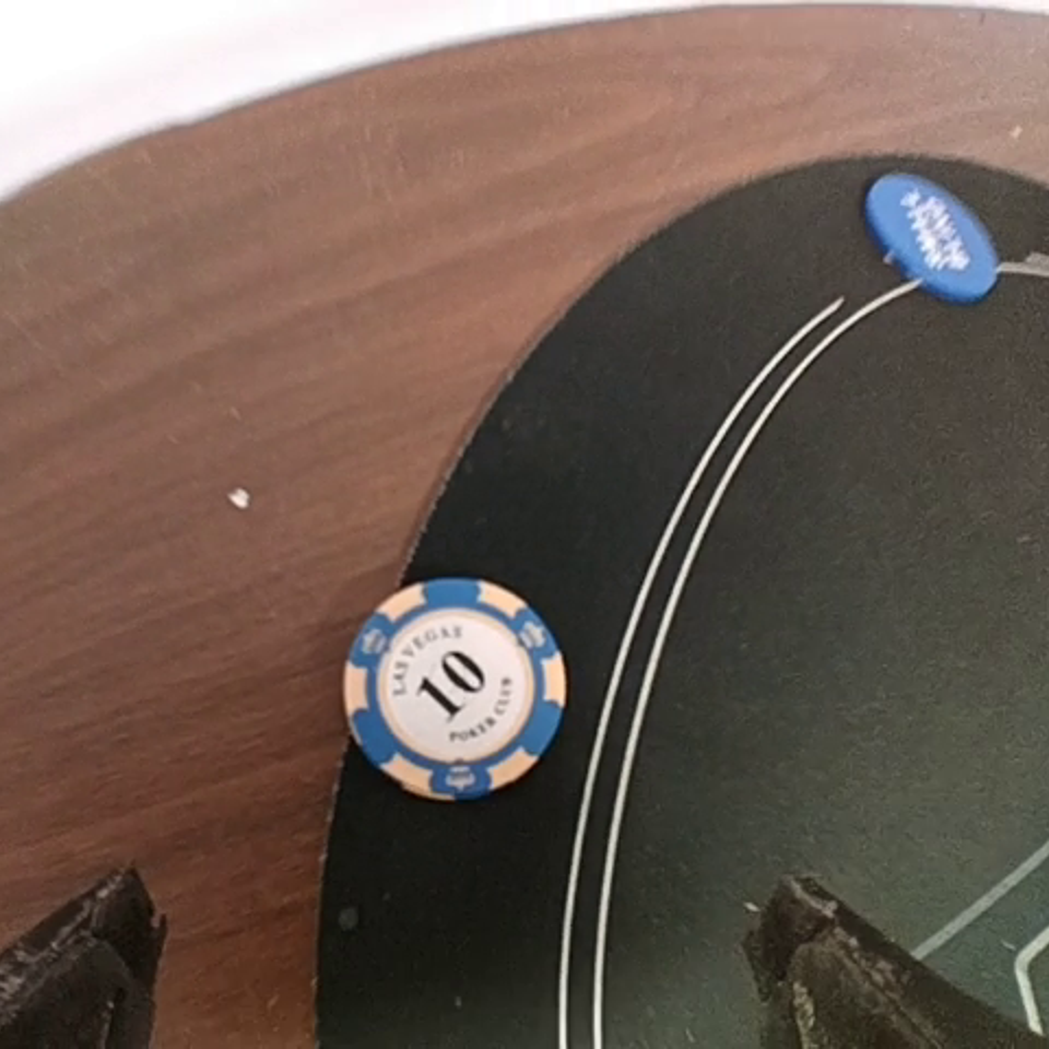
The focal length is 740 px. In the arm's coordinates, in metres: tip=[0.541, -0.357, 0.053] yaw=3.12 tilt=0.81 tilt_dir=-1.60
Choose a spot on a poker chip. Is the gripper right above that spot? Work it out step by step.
Poker chip: pixel (455, 667)
Going straight down, the gripper lands at: (452, 904)
Offset right in the picture ≈ -0.001 m
Offset up in the picture ≈ 0.043 m
Picture right, in the arm's axes = (cos(yaw), sin(yaw)) = (cos(3.12), sin(3.12)) = (-1.000, 0.022)
Picture up, in the arm's axes = (-sin(yaw), cos(yaw)) = (-0.022, -1.000)
Move = offset right × picture right + offset up × picture up = -0.001 × (-1.000, 0.022) + 0.043 × (-0.022, -1.000) = (0.000, -0.043) m
New position = tip + move = (0.541, -0.357) + (0.000, -0.043) = (0.541, -0.400) m
Length of the move = √(0.000² + (-0.043)²) = 0.043 m
Lined up (within 0.02 m)? 0.043 ≥ 0.02, so no
